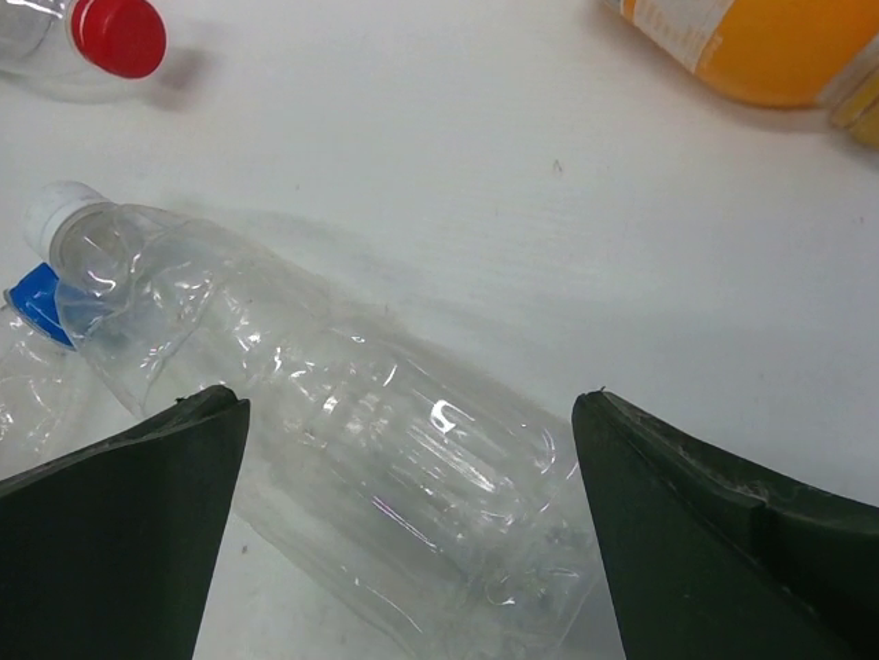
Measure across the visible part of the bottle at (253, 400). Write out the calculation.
Real size ≈ 19.4 cm
Endpoints: (59, 286), (585, 595)
Apparent size = √((585 - 59)² + (595 - 286)²) = 610 px
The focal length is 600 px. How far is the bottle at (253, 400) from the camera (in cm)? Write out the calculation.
Depth = focal length × real size / apparent size = 600 × 19.4 / 610 = 19.1 cm
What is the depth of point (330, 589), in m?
0.185
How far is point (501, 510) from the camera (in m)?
0.175
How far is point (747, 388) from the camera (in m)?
0.172
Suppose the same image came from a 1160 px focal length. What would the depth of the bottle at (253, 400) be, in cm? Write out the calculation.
Depth = focal length × real size / apparent size = 1160 × 19.4 / 610 = 36.9 cm
